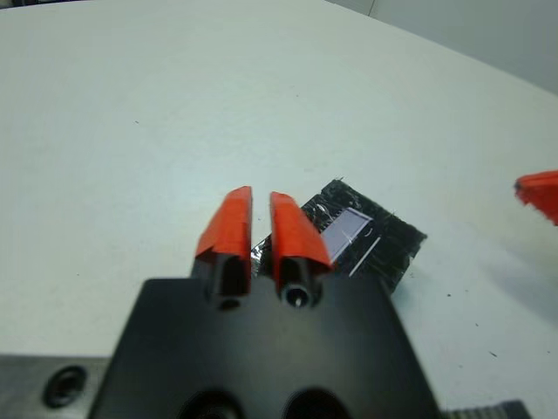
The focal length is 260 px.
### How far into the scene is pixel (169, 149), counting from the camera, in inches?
6.6 inches or so.

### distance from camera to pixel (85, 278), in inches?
Depth: 4.4 inches.

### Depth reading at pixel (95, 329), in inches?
3.9 inches from the camera.

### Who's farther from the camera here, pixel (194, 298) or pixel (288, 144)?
Pixel (288, 144).

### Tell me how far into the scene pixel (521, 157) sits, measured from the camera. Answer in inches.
About 9.6 inches.

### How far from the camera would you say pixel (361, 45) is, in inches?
Depth: 14.4 inches.

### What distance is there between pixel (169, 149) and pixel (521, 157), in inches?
Roughly 12.4 inches.

